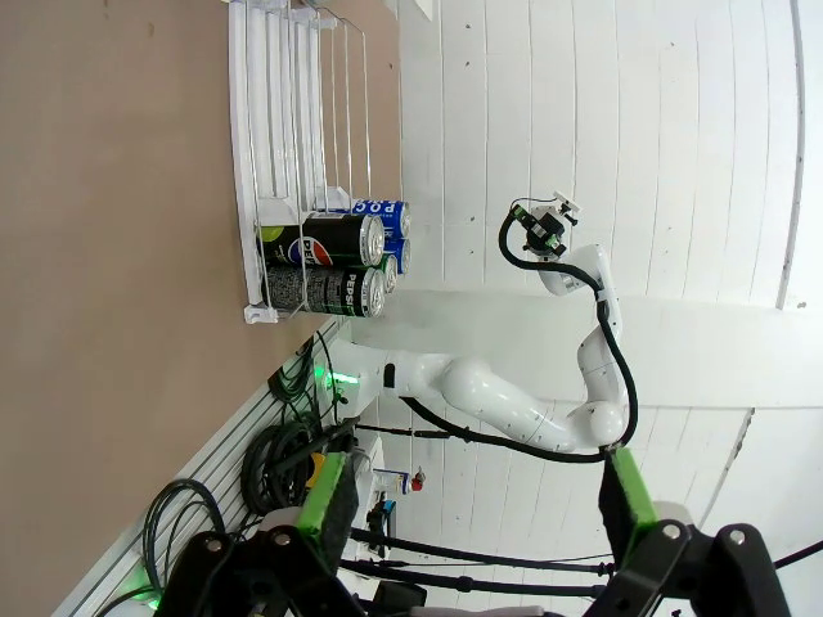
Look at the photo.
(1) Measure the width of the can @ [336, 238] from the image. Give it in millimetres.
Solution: Around 55 mm
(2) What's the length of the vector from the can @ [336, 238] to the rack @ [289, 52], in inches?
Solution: Around 10.6 in
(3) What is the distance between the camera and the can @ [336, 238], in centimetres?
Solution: Around 47.3 cm
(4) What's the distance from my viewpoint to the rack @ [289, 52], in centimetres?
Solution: Around 51.5 cm
